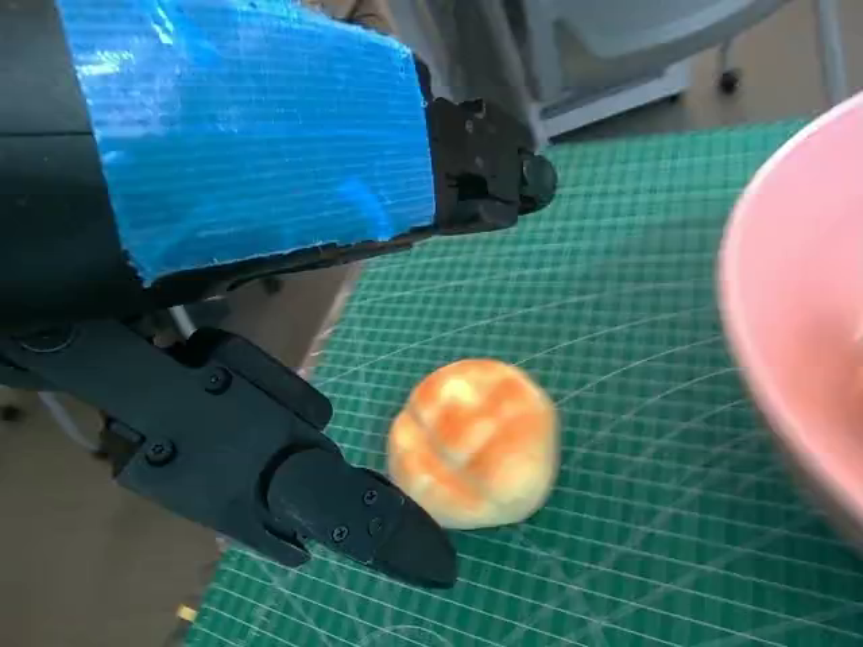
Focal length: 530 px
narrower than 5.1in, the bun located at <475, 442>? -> Yes
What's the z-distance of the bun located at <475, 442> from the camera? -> 21.7cm
